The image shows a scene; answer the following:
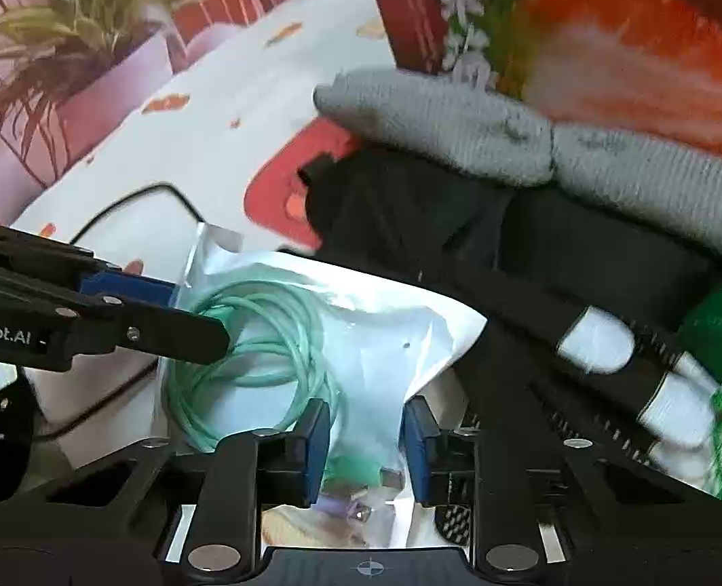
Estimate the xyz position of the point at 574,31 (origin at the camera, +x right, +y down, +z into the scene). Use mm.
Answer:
(97, -119, 194)

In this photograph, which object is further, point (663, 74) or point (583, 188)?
point (583, 188)

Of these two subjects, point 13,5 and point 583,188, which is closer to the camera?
point 583,188

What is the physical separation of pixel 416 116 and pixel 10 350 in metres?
0.221

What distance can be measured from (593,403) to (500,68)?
0.179 metres

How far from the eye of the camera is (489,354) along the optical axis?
0.177 meters

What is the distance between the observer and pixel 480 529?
67 millimetres

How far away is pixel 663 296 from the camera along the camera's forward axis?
0.180m

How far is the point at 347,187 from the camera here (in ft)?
0.920

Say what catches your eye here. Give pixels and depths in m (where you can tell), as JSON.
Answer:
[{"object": "plant poster", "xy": [70, 20], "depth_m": 0.383}, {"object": "cable", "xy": [260, 339]}]

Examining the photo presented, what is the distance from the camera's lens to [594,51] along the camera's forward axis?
195 mm

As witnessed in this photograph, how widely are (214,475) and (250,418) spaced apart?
0.367 feet

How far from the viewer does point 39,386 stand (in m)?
0.283

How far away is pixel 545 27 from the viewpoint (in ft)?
0.665

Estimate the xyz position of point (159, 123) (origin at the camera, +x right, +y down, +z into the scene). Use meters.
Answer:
(-0.193, -0.161, 0.438)

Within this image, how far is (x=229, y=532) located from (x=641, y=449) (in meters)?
0.143

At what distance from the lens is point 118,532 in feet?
0.203
